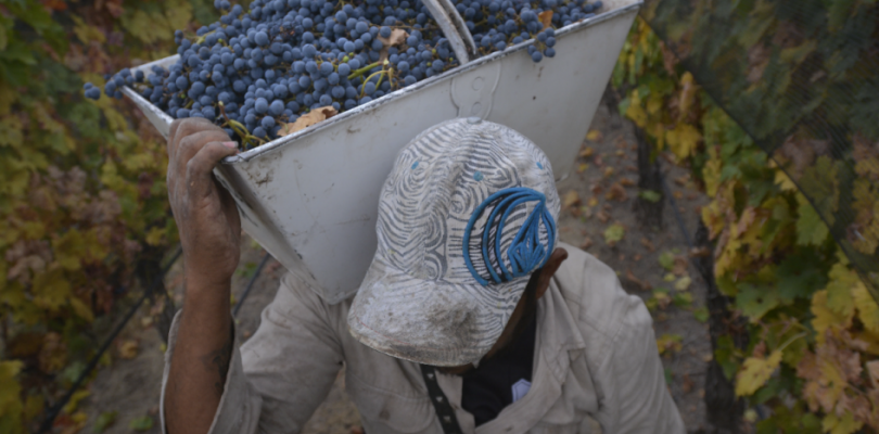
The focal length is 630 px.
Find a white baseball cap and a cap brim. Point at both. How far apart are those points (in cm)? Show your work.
White baseball cap: at (455, 243), depth: about 62.8 cm
Cap brim: at (431, 316), depth: about 63.4 cm
Gap in the image plane: about 7.7 cm
Depth gap = 63.4 - 62.8 = 0.6 cm
Distance = sqrt(gap in the image plane^2 + depth gap^2) = sqrt(7.7^2 + 0.6^2) = 7.7 cm
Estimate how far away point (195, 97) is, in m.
0.664
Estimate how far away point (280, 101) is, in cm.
62.4
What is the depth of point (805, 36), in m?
0.807
